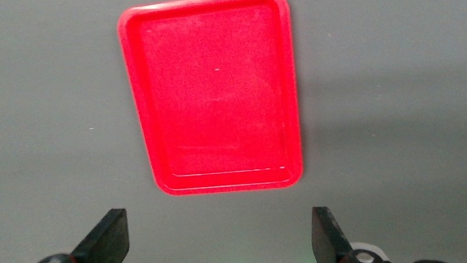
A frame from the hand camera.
> Along the approach axis only, how far from the fingertips to the red tray at <153, 154>?
The red tray at <153, 154>: 15.5 in.
> Give the lateral move that would center the gripper on the red tray at <153, 154>.
It's 5.8 in left.
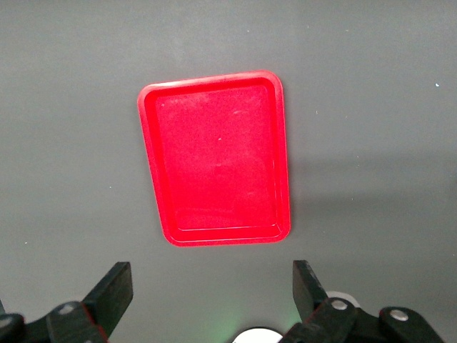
> Along the approach axis only, how far from the fingertips to the red tray at <218, 161>?
The red tray at <218, 161>: 15.4 in.
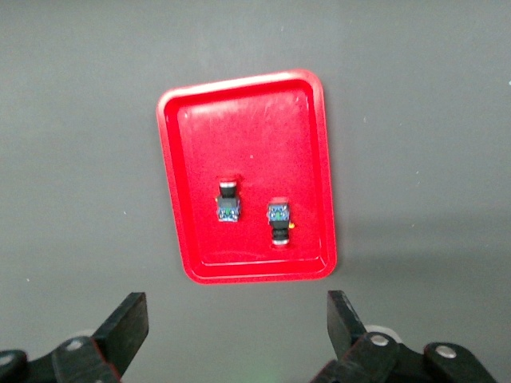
> Along the approach axis only, how far from the fingertips to the red tray at <240, 112>?
The red tray at <240, 112>: 13.9 in.
